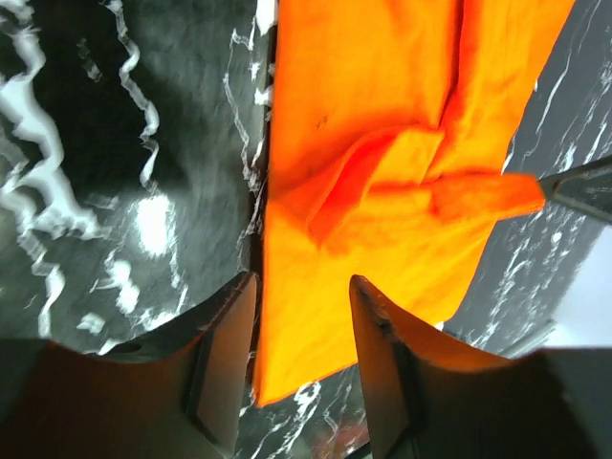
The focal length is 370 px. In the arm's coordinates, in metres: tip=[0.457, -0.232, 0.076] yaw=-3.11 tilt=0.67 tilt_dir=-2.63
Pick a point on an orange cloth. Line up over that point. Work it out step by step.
Orange cloth: at (403, 95)
Going straight down, the gripper lands at: (237, 218)
Error right in the image ~ 0.094 m
Error up in the image ~ 0.052 m
Image right, in the arm's axes = (cos(yaw), sin(yaw)) = (cos(-3.11), sin(-3.11)) = (-1.000, -0.032)
Image up, in the arm's axes = (-sin(yaw), cos(yaw)) = (0.032, -1.000)
Move = error right * image right + error up * image up = 0.094 * (-1.000, -0.032) + 0.052 * (0.032, -1.000) = (-0.092, -0.055) m
Goal = tip + move = (0.457, -0.232) + (-0.092, -0.055) = (0.365, -0.287) m
Distance to move = sqrt((-0.092)**2 + (-0.055)**2) = 0.107 m
Already lined up (within 0.02 m)? 0.107 >= 0.02, so no
